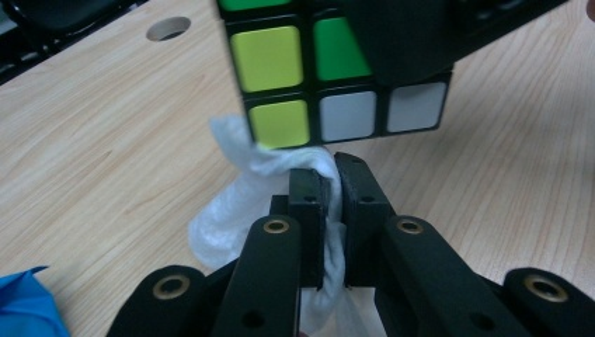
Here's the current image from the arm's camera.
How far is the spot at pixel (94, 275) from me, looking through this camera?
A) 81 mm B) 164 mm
B
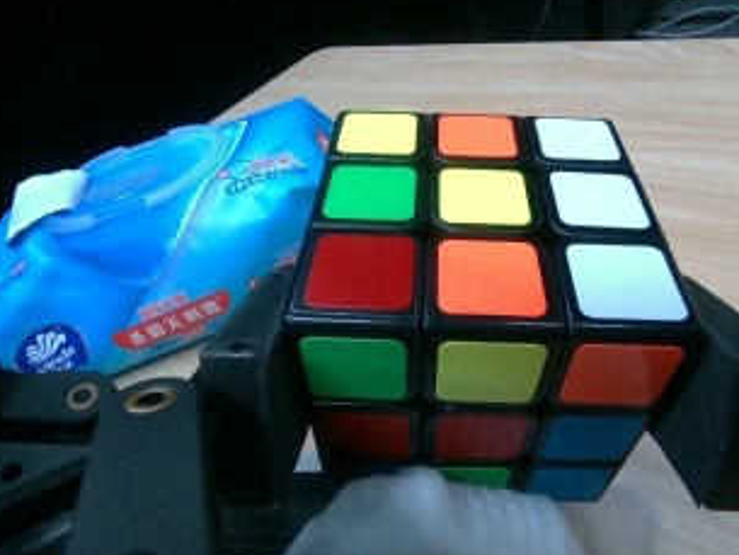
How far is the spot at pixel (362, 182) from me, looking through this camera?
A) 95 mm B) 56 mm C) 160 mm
A
